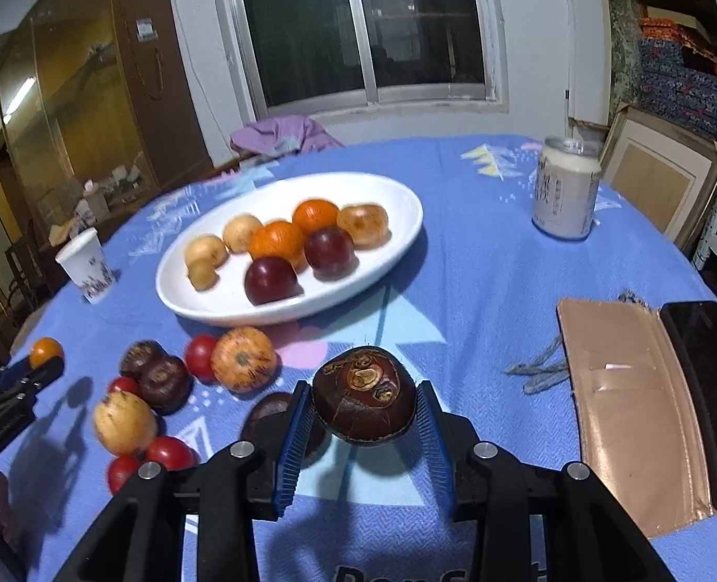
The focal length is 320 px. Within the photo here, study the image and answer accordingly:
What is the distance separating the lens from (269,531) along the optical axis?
0.392 ft

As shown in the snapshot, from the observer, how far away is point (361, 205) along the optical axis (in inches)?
10.49

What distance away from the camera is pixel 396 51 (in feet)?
3.65

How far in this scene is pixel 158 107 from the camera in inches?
37.79

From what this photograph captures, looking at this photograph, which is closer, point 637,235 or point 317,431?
point 317,431

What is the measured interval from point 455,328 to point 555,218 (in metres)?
0.16

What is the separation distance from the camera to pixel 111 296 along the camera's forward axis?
332mm

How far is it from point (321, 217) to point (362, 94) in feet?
4.24

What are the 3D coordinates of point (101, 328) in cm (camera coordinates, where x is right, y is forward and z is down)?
(-29.5, 27.9, 3.7)

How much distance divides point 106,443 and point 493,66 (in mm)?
1604

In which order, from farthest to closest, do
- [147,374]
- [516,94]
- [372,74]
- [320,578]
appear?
[372,74], [516,94], [147,374], [320,578]

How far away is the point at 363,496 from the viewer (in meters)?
0.13

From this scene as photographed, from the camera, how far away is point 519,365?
6.58 inches

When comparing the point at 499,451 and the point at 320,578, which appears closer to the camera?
the point at 499,451

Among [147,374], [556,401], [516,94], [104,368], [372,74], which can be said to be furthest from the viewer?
[372,74]

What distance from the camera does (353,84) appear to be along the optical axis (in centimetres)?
124.9

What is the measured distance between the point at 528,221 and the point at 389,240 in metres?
0.15

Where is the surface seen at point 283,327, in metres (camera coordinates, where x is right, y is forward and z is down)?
(-0.055, 0.228, 0.026)

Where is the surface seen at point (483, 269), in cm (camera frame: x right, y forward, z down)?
(10.1, 24.5, -1.8)

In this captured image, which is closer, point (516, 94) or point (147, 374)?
point (147, 374)

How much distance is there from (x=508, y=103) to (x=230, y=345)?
1.42 metres

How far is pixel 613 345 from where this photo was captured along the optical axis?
0.511 feet

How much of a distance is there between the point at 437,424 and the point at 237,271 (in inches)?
9.89
